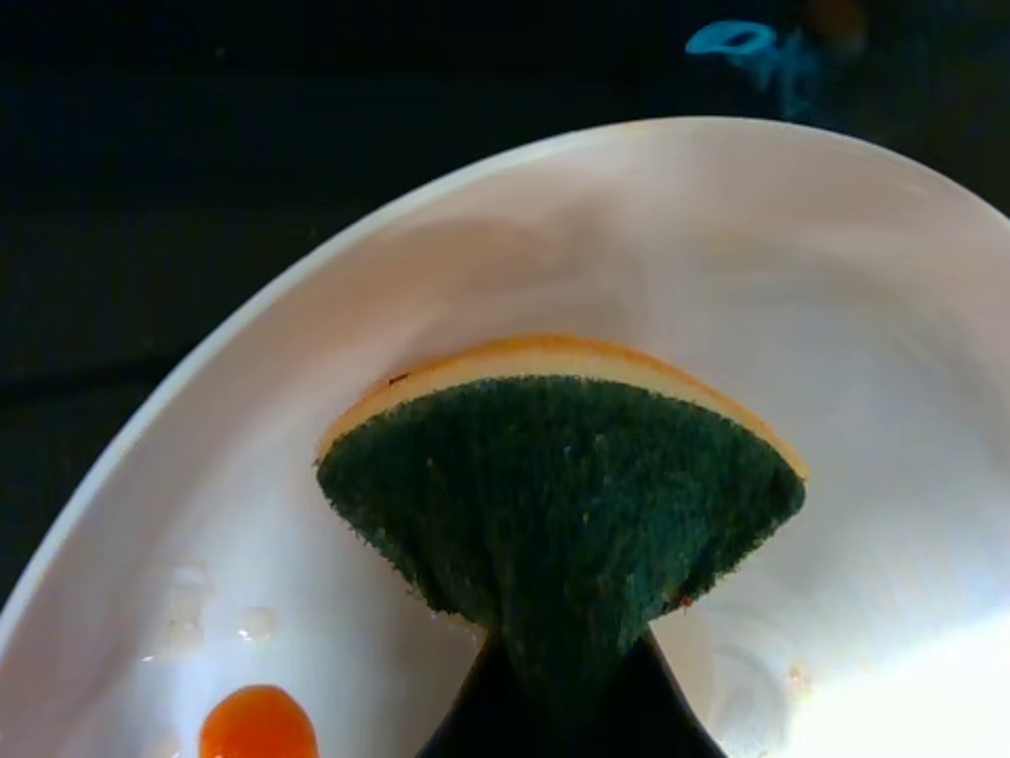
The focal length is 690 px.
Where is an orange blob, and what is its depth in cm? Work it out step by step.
Pixel: (249, 723)
Edges: (205, 721), (310, 721)
Size in the image = 310 - 205 = 105 px
Real size: about 1.3 cm
Distance from the camera = focal length * real size / size in the image = 690 * 1.3 / 105 = 8.5 cm
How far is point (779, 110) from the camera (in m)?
0.12
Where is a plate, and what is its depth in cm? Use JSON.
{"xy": [912, 424], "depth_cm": 11.7}
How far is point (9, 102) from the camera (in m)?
0.08
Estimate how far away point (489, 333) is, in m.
0.10
